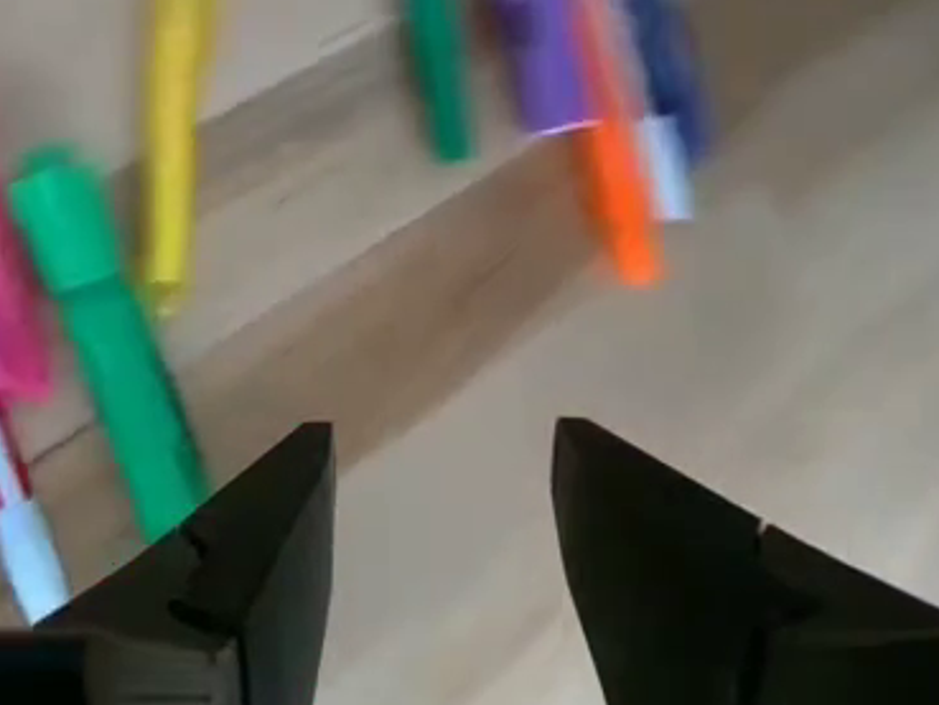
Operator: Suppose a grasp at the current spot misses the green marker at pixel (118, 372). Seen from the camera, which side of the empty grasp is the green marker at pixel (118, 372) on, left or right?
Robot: left
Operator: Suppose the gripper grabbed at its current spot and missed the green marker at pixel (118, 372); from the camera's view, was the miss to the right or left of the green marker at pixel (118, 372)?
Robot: right
